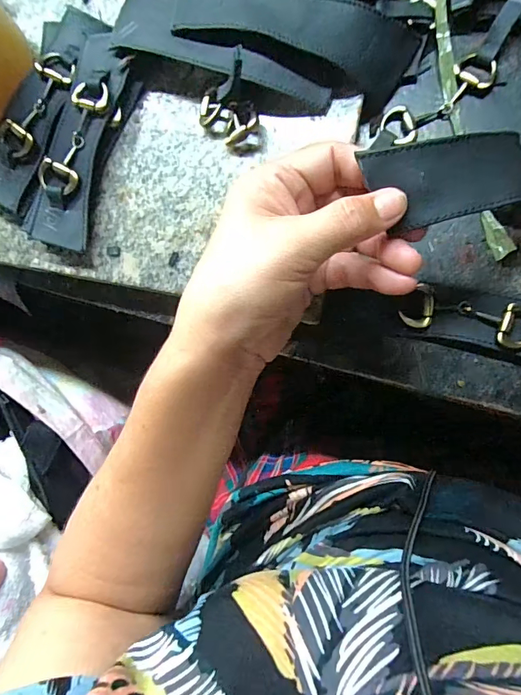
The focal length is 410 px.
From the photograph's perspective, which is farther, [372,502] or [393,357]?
[372,502]

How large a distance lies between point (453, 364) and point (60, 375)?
0.36 metres

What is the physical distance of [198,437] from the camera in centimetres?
22.0

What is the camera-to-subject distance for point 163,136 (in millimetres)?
268

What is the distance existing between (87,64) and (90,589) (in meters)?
0.33

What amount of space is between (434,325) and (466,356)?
25mm

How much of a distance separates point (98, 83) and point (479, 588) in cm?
38.0

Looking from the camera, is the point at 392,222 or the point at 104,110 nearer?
the point at 392,222

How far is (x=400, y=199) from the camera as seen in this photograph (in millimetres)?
183

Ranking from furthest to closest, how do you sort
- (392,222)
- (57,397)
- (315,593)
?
(57,397) > (315,593) > (392,222)

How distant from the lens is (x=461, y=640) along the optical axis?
0.658ft

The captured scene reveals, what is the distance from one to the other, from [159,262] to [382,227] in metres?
0.14

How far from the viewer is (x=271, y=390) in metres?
0.49

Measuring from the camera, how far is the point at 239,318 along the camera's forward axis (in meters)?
0.18

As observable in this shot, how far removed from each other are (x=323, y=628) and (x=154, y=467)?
116mm

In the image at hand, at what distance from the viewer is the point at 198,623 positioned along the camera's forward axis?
20.8cm

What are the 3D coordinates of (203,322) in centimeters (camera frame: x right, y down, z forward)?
(-2.5, -1.1, 17.9)

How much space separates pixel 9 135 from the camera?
27.0 centimetres

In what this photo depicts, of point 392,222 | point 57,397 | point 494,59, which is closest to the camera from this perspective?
point 392,222

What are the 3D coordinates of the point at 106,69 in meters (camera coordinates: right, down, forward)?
(-0.098, -0.177, 0.263)

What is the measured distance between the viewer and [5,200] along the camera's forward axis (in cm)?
27.2

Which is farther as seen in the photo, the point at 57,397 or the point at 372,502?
the point at 57,397

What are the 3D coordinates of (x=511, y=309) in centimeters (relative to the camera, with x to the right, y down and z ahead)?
(14.0, -2.1, 23.1)
